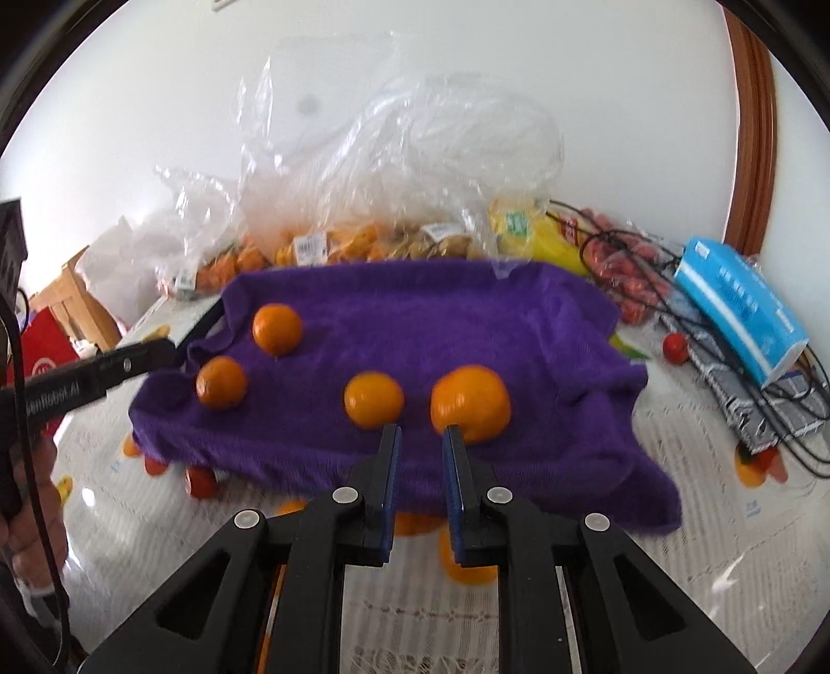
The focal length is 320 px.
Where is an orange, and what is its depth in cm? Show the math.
Location: (471, 398)
Edges: (431, 413), (509, 396)
Span in pixels = √((509 − 431)² + (413 − 396)²) = 80 px
True span ≈ 4.3 cm
Distance from the camera = focal length × true span ÷ span in pixels = 320 × 4.3 ÷ 80 = 17.2 cm
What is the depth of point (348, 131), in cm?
22.7
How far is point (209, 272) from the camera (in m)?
0.350
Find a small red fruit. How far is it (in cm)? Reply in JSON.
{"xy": [675, 347], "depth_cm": 20.5}
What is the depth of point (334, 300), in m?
0.307
